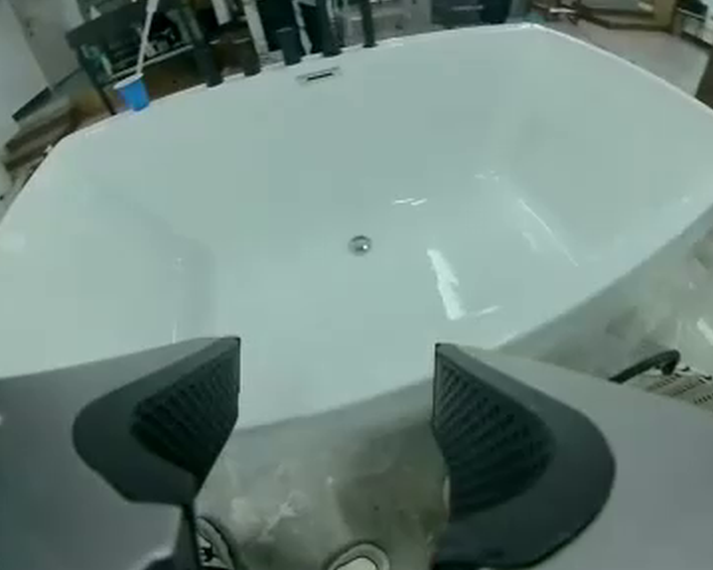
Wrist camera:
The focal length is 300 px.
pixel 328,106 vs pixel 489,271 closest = Pixel 328,106.
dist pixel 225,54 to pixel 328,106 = 2.233 meters.
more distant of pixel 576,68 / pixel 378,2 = Pixel 378,2.
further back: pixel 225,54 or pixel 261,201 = Pixel 225,54.
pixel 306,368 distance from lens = 0.692 meters.
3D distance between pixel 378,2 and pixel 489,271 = 2.825 meters.
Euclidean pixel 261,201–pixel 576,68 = 0.922 meters.
